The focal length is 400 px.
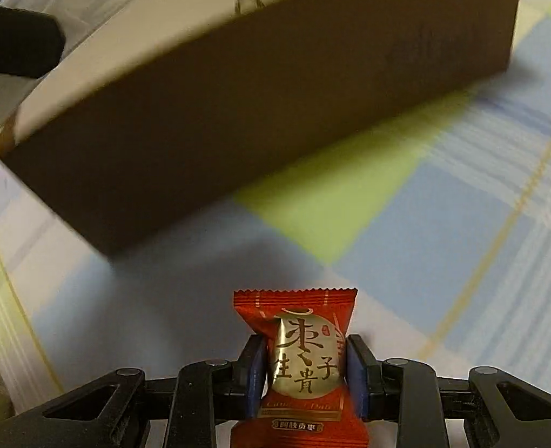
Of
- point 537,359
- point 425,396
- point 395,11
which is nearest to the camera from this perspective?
point 425,396

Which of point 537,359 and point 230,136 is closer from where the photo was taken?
point 537,359

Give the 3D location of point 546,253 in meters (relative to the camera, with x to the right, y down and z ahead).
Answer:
(0.147, 0.014, 0.184)

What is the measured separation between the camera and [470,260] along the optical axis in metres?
0.196

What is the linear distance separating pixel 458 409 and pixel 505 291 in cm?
12.7

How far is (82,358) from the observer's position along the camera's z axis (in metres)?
0.228

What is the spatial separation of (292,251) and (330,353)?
114 millimetres

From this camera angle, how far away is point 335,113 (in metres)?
0.243

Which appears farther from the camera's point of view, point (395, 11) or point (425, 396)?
point (395, 11)

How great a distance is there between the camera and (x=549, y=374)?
5.96 inches

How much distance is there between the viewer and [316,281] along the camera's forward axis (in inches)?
8.42

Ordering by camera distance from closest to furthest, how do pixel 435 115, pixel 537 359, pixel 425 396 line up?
pixel 425 396 < pixel 537 359 < pixel 435 115

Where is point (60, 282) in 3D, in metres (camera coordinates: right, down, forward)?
(-0.158, 0.041, 0.265)

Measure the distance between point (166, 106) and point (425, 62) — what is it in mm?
161

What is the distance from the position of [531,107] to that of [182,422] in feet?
0.956

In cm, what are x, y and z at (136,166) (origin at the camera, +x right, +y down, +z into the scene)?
(-7.7, -3.2, 21.4)

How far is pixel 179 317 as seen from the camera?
0.225m

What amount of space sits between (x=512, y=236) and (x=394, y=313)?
81 mm

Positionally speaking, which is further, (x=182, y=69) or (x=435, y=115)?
(x=435, y=115)

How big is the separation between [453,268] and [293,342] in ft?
0.382

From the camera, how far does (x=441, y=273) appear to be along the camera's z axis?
0.645 feet

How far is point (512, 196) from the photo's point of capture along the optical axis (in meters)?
0.209

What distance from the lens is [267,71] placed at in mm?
200
